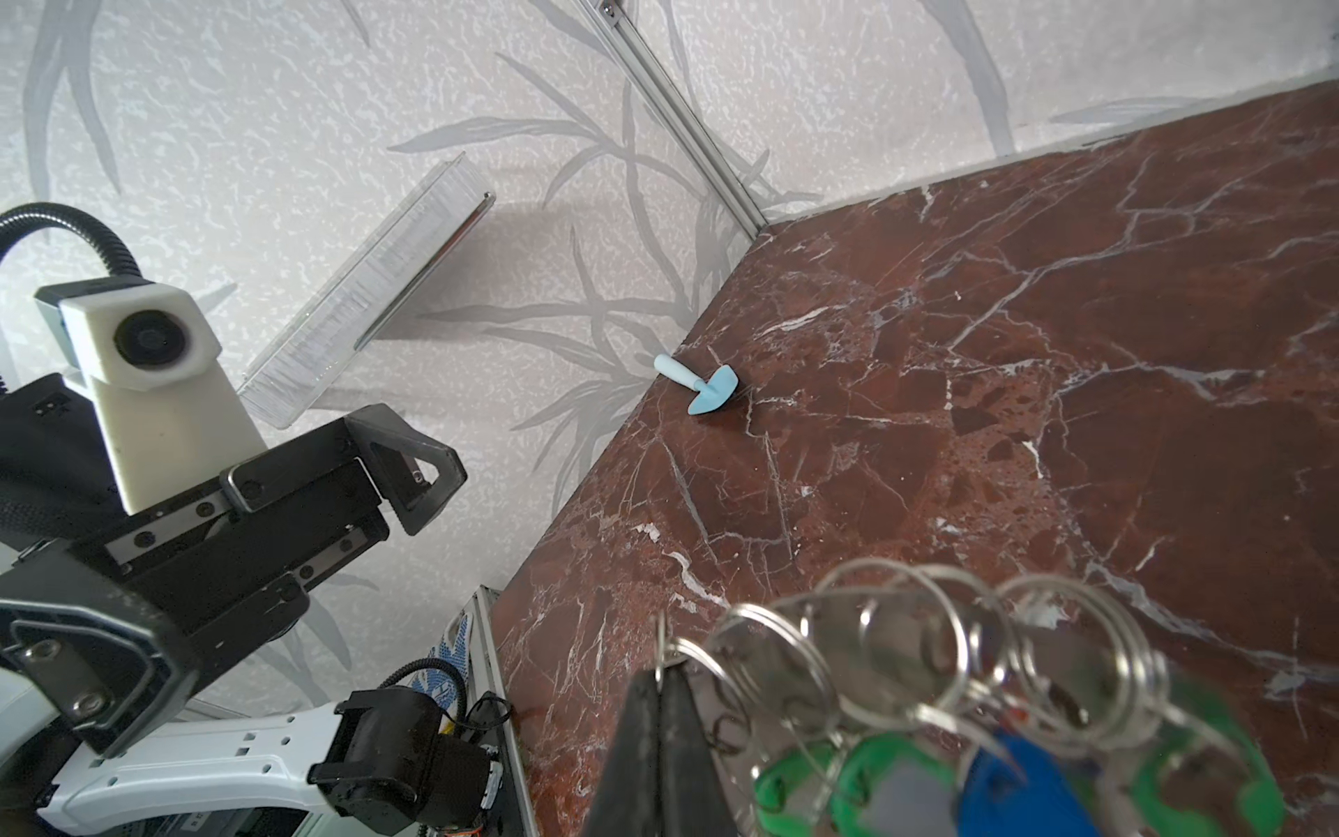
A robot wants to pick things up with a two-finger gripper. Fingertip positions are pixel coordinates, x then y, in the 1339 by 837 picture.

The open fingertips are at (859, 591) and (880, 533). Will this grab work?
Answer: No

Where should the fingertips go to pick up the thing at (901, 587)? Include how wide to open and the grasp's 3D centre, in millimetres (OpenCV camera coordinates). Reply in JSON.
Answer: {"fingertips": [[909, 621], [944, 556]], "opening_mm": 43, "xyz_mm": [166, 94, 284]}

